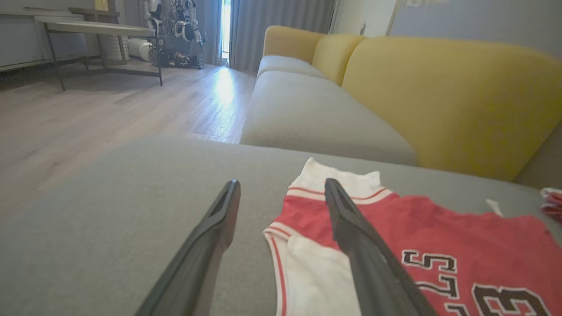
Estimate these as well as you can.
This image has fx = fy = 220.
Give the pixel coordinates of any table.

(88, 30)

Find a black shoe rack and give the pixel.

no black shoe rack in view

